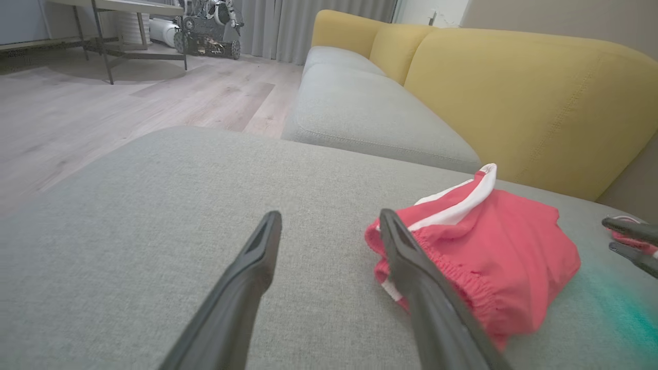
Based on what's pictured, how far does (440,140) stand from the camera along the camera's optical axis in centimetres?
69.6

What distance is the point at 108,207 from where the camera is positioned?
24.6 centimetres

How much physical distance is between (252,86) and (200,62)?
833 mm

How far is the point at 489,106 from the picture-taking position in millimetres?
766

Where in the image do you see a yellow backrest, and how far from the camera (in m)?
[513, 102], 0.677 m

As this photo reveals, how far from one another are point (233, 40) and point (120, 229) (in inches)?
130.17

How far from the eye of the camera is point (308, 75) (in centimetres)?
119.4

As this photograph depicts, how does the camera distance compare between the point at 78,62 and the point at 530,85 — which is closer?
the point at 530,85

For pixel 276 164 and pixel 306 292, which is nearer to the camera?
pixel 306 292

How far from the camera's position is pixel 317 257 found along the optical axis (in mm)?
235

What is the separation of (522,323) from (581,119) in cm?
63.4

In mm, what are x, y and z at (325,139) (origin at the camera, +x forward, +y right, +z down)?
(619, -10, -141)

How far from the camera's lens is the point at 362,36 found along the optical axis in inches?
97.56

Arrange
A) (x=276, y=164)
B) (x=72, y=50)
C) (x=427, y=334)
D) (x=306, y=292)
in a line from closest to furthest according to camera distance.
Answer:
(x=427, y=334) < (x=306, y=292) < (x=276, y=164) < (x=72, y=50)

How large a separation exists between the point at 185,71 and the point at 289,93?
0.88 meters

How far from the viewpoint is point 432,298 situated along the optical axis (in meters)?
0.07

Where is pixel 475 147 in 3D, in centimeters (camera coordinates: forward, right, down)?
(79.4, 46.7, -15.5)

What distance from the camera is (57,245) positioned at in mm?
202
